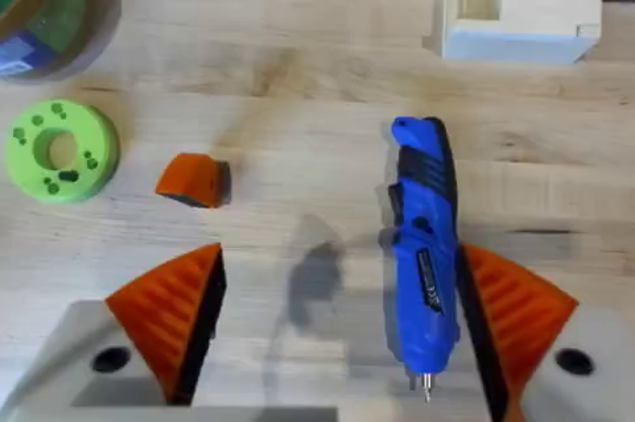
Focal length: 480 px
1. Width across the lime-green disc at column 70, row 183, please. Round it. Spell it out.
nine centimetres
